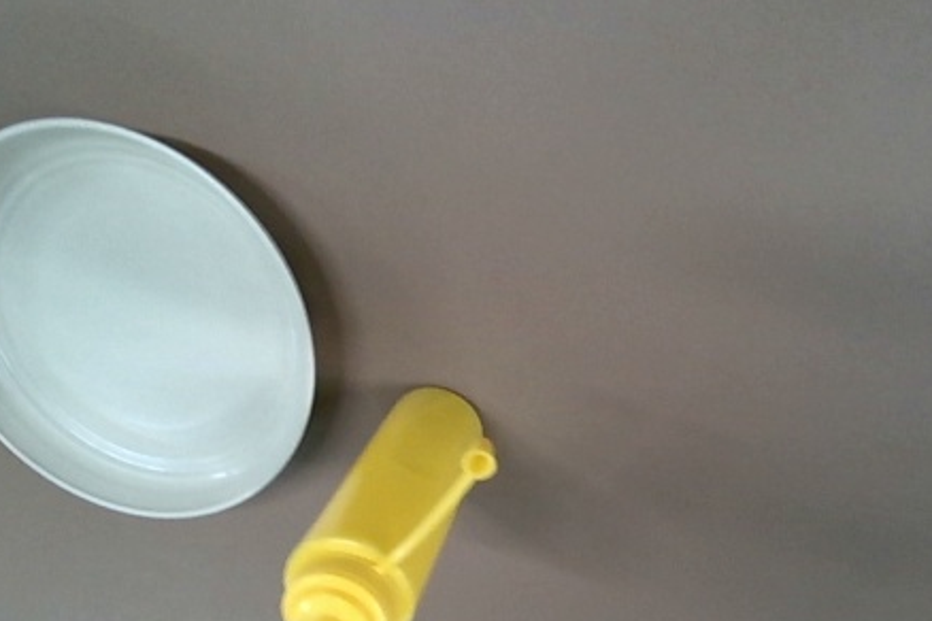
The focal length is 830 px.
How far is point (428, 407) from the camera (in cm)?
37.6
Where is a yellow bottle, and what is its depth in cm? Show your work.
Position in the image: (379, 536)
Edges: (325, 507), (428, 579)
Size in the image = √((428 − 325)² + (579 − 507)²) = 126 px
Real size ≈ 4.6 cm
Distance = focal length × real size / size in the image = 830 × 4.6 / 126 = 30.3 cm
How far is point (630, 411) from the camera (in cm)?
38.6
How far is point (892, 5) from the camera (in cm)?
29.9
